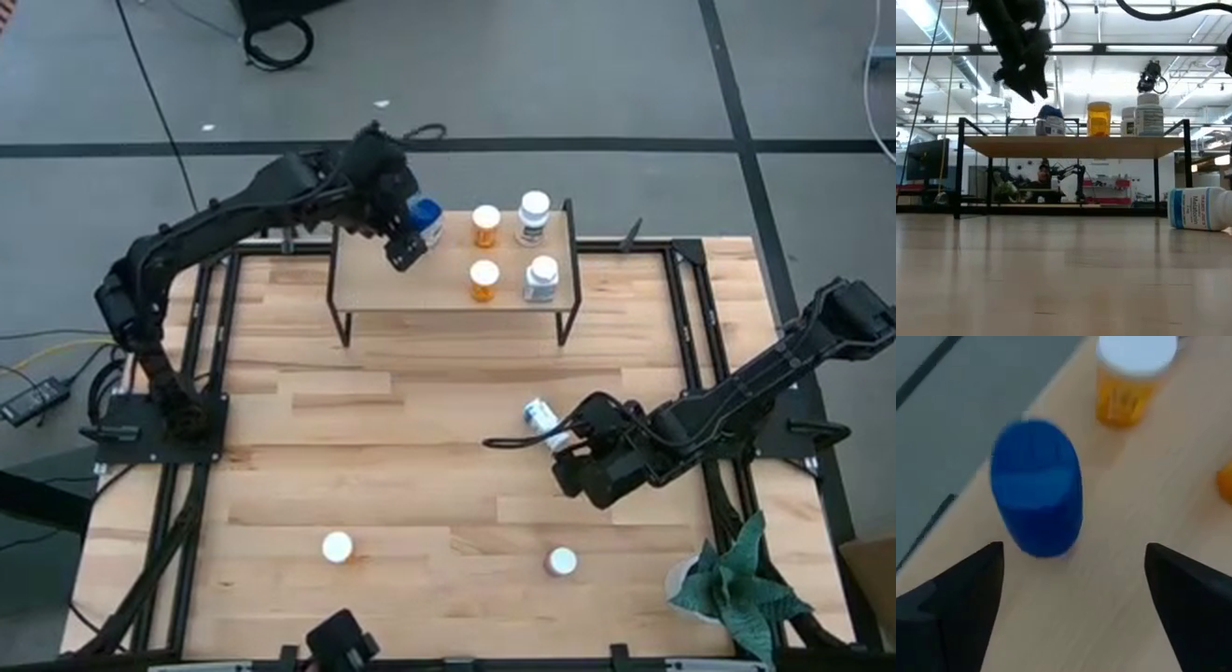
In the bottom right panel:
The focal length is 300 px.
- the blue bottle at (x=1037, y=487) end-to-end length: 6.2 centimetres
- object width the blue bottle at (x=1037, y=487): 3.8 centimetres
